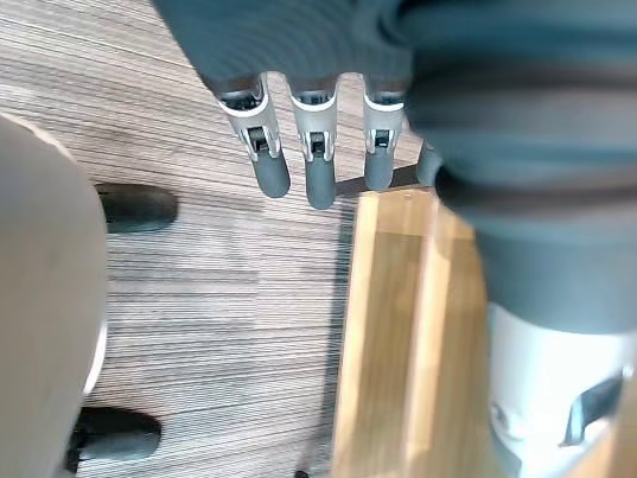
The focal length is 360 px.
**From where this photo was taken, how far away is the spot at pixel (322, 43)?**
2.6 inches

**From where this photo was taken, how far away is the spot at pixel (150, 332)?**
20.7 inches

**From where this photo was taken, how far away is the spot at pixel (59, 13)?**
18.3 inches

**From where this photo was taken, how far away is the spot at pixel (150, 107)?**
20.1 inches

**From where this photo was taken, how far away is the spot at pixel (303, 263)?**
24.4 inches

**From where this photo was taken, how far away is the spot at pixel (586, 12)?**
1.6 inches

